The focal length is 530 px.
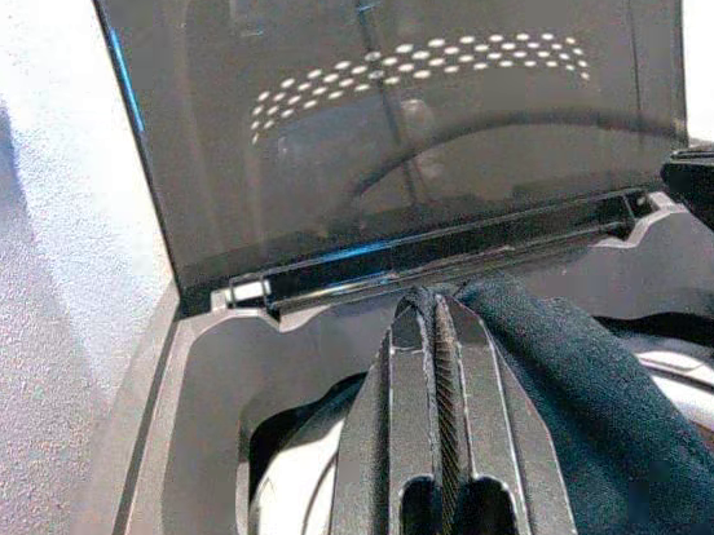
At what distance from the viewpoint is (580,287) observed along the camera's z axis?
0.428 meters

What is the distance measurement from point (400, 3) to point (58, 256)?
0.402 m

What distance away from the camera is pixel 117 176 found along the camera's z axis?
0.516m

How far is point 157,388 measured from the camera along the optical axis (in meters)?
0.301

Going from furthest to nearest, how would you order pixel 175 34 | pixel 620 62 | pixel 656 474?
1. pixel 620 62
2. pixel 175 34
3. pixel 656 474

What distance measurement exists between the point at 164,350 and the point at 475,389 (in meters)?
0.295

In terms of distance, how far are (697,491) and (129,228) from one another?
533 millimetres

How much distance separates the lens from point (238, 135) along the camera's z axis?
14.87 inches

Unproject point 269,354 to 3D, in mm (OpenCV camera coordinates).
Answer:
(-63, 63, 384)

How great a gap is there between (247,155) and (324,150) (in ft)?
0.187

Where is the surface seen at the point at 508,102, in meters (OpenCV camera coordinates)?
(0.122, -0.132, 0.412)

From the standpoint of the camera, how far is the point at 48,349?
0.475 meters

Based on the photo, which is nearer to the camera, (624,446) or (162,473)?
(624,446)

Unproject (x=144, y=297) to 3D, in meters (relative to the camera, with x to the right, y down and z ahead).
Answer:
(-0.224, 0.032, 0.556)

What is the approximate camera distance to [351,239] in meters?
0.420

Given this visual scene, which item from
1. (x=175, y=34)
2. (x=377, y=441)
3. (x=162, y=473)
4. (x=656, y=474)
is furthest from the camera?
(x=175, y=34)

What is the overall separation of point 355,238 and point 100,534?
0.872ft

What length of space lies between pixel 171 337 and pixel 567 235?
1.025ft

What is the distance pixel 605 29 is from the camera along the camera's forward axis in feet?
1.319

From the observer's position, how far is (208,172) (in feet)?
1.247

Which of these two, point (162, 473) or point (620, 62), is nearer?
point (162, 473)

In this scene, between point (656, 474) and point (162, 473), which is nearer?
point (656, 474)

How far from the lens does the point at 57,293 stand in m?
0.514
